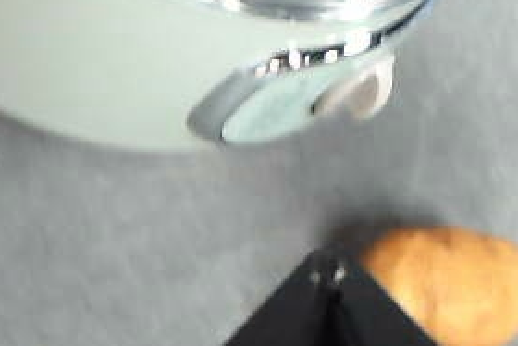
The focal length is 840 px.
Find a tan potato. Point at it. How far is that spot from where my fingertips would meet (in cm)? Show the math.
Where the fingertips would meet: pixel (327, 278), depth: about 13.3 cm
Tan potato: pixel (468, 284), depth: about 38.3 cm
Ahead = object depth - fingertip depth = 38.3 - 13.3 = 25.0 cm
Right of the fingertips: about 6.4 cm
Down from the fingertips: about 5.3 cm
Straight-line distance = sqrt(ahead^2 + right^2 + down^2) = sqrt(25.0^2 + 6.4^2 + 5.3^2) = 26.3 cm
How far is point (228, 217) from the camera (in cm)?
38.0
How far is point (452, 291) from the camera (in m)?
0.38
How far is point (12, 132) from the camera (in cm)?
34.3
